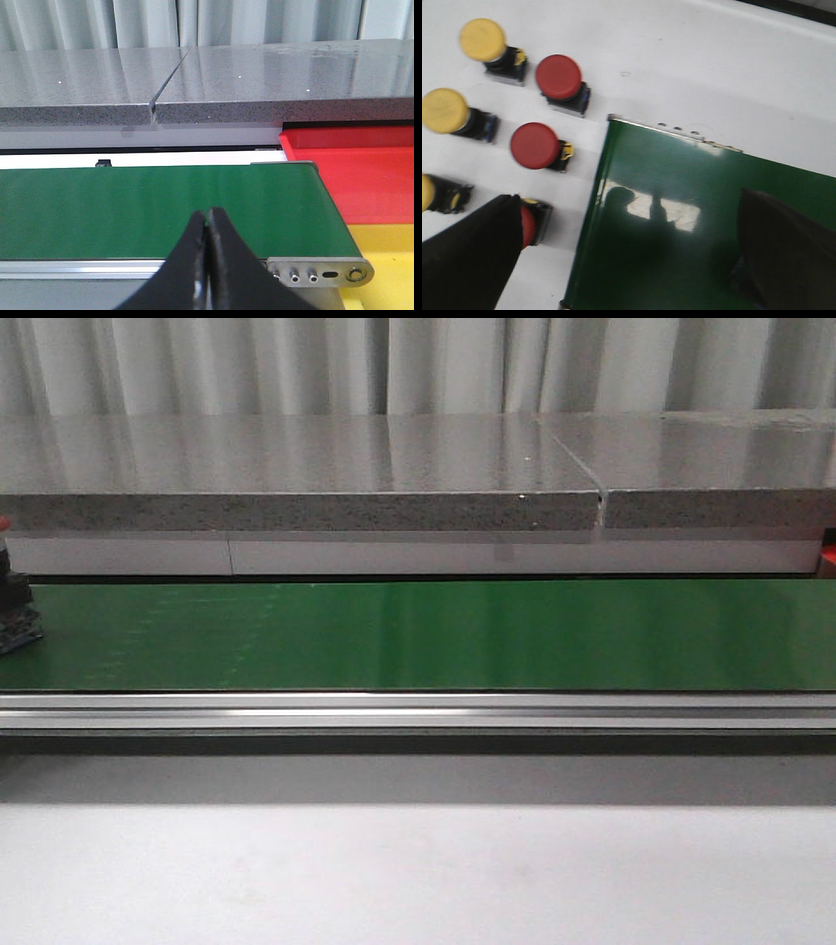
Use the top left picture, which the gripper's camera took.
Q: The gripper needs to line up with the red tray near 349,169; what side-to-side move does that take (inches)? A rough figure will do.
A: 9 inches to the right
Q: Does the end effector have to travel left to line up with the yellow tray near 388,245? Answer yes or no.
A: No
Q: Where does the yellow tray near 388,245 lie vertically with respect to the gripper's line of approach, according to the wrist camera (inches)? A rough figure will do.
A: 6 inches down
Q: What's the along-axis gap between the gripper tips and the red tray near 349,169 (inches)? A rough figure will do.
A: About 14 inches
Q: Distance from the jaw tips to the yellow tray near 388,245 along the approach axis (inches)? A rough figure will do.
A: About 7 inches
